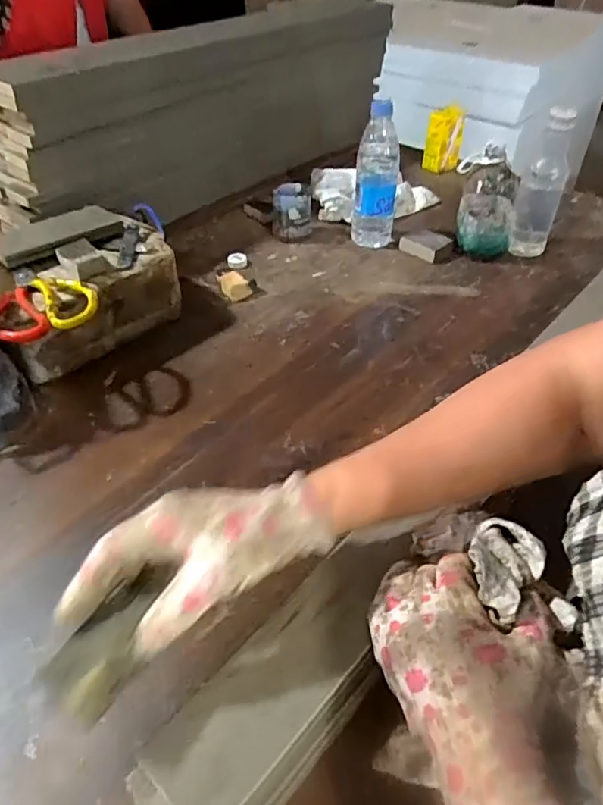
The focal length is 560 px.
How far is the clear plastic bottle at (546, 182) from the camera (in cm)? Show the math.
Opposite edges: (568, 108), (518, 257)
Real size ≈ 23.7 cm
Size in the image = √((568 − 518)² + (257 − 108)²) = 157 px
Depth = focal length × real size / size in the image = 560 × 23.7 / 157 = 84.5 cm
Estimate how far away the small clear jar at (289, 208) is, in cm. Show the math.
Opposite edges: (292, 182), (292, 242)
Real size ≈ 9.7 cm
Size in the image = 242 − 182 = 60 px
Depth = focal length × real size / size in the image = 560 × 9.7 / 60 = 90.5 cm
